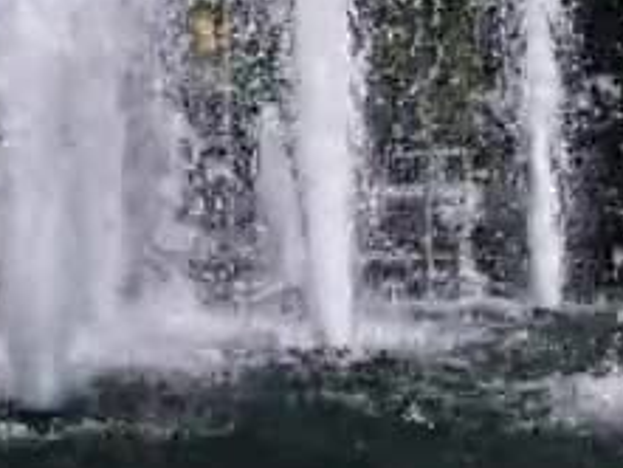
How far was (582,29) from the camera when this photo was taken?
1541 inches

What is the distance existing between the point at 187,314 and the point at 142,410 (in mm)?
5372

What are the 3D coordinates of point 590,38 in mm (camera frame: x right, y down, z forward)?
(4968, -3491, 38623)

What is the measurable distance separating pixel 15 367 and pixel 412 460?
8.35 feet

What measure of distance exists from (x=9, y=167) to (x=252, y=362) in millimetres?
2015

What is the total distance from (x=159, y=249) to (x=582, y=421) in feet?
28.8

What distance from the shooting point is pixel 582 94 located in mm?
32280

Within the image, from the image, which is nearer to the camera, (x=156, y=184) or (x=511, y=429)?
(x=511, y=429)

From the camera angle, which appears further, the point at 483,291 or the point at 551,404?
the point at 483,291

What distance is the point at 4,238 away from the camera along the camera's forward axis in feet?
33.9

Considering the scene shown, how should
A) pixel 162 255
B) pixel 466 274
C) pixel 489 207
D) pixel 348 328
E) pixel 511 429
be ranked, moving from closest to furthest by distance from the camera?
pixel 511 429 → pixel 348 328 → pixel 162 255 → pixel 466 274 → pixel 489 207

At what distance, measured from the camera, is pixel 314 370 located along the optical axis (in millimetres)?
11363

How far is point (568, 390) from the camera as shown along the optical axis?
10.5 meters

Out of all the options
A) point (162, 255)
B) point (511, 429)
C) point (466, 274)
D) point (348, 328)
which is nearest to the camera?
point (511, 429)

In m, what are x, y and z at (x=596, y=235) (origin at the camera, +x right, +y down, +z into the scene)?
(3.17, 0.02, 24.15)

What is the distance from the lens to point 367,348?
42.0ft

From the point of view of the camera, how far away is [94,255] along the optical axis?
13227mm

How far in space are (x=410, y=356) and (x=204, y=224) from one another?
1140 centimetres

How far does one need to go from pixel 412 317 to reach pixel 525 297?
3453 millimetres

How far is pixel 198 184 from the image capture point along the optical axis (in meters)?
24.6

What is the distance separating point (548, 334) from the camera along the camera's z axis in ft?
45.7

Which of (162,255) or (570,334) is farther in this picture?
(162,255)

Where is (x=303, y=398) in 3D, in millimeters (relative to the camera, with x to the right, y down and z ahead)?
(-40, 778, 10189)
